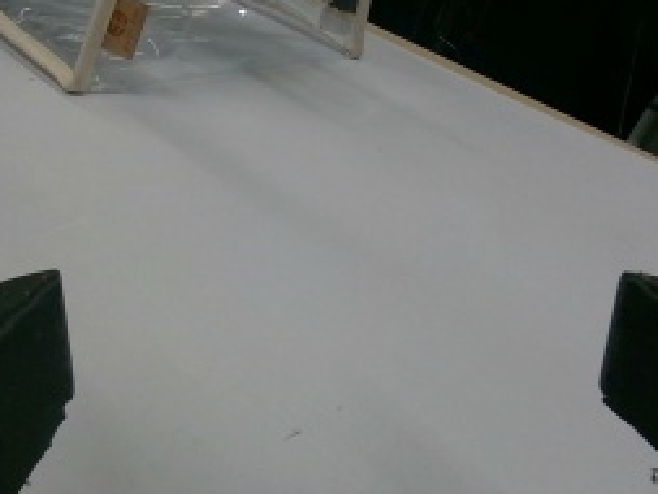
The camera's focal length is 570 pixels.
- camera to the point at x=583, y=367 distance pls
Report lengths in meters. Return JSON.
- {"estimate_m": 0.223}
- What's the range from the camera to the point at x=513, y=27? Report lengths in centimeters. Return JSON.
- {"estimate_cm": 183.6}
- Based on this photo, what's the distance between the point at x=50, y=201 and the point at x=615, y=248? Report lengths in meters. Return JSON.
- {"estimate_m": 0.277}
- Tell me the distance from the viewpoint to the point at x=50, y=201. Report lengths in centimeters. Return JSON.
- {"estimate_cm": 22.1}
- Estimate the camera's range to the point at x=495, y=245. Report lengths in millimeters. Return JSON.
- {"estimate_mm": 280}
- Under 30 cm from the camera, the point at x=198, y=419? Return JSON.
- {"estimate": true}
